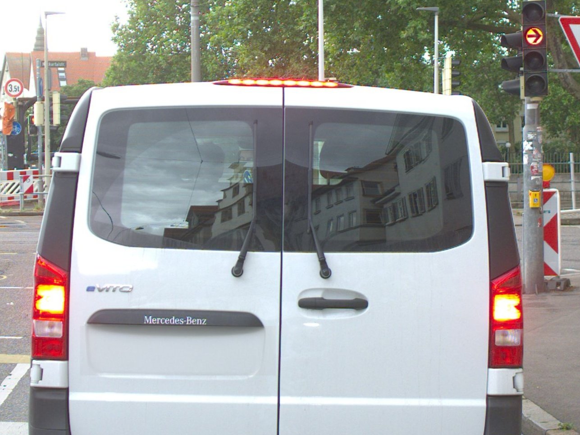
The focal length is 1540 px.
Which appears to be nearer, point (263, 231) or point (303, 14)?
point (263, 231)

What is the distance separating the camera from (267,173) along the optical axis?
548 centimetres

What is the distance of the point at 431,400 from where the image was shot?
552 cm

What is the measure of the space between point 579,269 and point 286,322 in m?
17.5

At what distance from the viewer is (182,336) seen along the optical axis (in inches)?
213

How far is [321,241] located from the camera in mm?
5375

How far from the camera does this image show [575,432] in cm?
861

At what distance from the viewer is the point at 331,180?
5.41 m

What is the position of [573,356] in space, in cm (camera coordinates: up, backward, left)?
(-108, -1215, -222)

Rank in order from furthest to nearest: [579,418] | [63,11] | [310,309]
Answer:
[63,11] → [579,418] → [310,309]

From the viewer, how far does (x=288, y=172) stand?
5.40 meters

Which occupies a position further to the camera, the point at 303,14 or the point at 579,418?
the point at 303,14

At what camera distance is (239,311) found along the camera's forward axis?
547 cm

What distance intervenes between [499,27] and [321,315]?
1774 inches

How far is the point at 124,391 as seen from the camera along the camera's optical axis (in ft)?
17.4

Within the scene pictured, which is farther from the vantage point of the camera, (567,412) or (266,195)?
(567,412)

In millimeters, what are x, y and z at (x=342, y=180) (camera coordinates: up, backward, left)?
(129, -5427, -184)

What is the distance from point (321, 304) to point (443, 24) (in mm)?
45530

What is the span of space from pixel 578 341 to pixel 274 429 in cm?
829

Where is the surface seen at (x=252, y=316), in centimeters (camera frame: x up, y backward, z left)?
(-35, -544, 13)

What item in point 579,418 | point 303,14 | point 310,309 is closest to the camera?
point 310,309

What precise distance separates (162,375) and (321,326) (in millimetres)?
585

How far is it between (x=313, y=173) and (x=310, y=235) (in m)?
0.23
